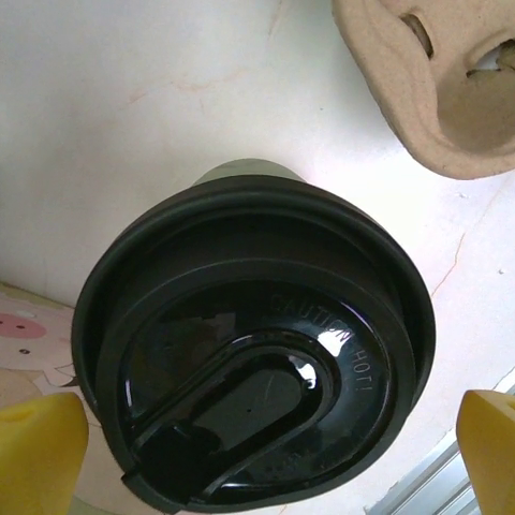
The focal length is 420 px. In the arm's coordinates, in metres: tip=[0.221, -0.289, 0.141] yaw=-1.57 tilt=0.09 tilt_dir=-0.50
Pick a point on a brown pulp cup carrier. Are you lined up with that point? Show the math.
Brown pulp cup carrier: pixel (482, 85)
Where the gripper would land: (271, 413)
Offset right in the picture ≈ 0.087 m
Offset up in the picture ≈ 0.069 m
Picture right, in the arm's axes = (cos(yaw), sin(yaw)) = (cos(-1.57), sin(-1.57)) = (0.001, -1.000)
Picture up, in the arm's axes = (-sin(yaw), cos(yaw)) = (1.000, 0.001)
Move = offset right × picture right + offset up × picture up = 0.087 × (0.001, -1.000) + 0.069 × (1.000, 0.001) = (0.069, -0.087) m
New position = tip + move = (0.221, -0.289) + (0.069, -0.087) = (0.290, -0.376) m
Length of the move = √(0.069² + (-0.087)²) = 0.111 m
Lined up (within 0.02 m)? 0.111 ≥ 0.02, so no
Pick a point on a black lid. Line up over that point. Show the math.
Black lid: pixel (255, 333)
Where the gripper would land: (271, 413)
Offset right in the picture ≈ -0.003 m
Offset up in the picture ≈ 0.022 m
Picture right, in the arm's axes = (cos(yaw), sin(yaw)) = (cos(-1.57), sin(-1.57)) = (0.001, -1.000)
Picture up, in the arm's axes = (-sin(yaw), cos(yaw)) = (1.000, 0.001)
Move = offset right × picture right + offset up × picture up = -0.003 × (0.001, -1.000) + 0.022 × (1.000, 0.001) = (0.022, 0.003) m
New position = tip + move = (0.221, -0.289) + (0.022, 0.003) = (0.243, -0.286) m
Length of the move = √(0.022² + 0.003²) = 0.022 m
Already lined up (within 0.02 m)? 0.022 ≥ 0.02, so no
